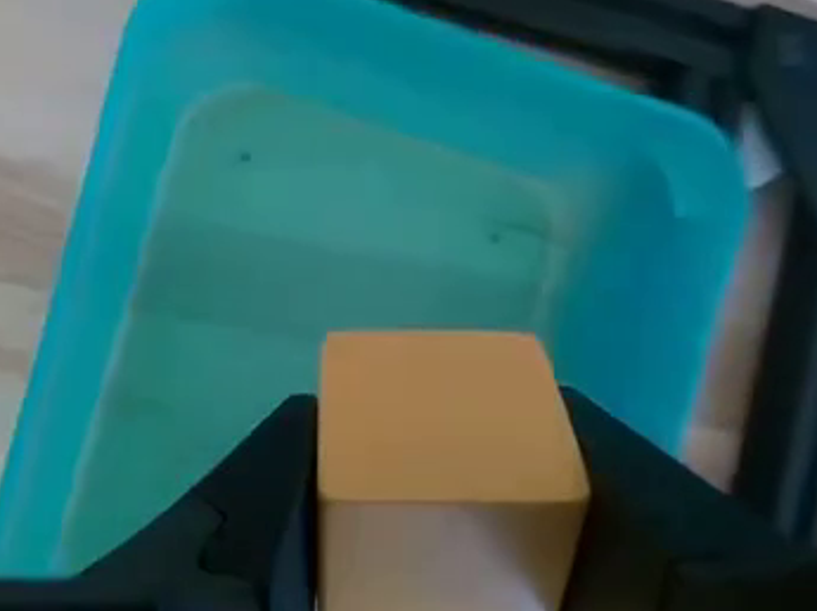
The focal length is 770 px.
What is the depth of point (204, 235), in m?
0.205
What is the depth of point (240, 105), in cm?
20.4
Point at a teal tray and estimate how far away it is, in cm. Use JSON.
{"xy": [365, 174], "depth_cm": 21.1}
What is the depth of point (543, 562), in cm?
8.2
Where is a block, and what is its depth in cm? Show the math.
Location: (451, 467)
Edges: (318, 498), (586, 498)
Apparent size = 586 - 318 = 268 px
Actual size ~ 2.7 cm
Depth = focal length * actual size / apparent size = 770 * 2.7 / 268 = 7.8 cm
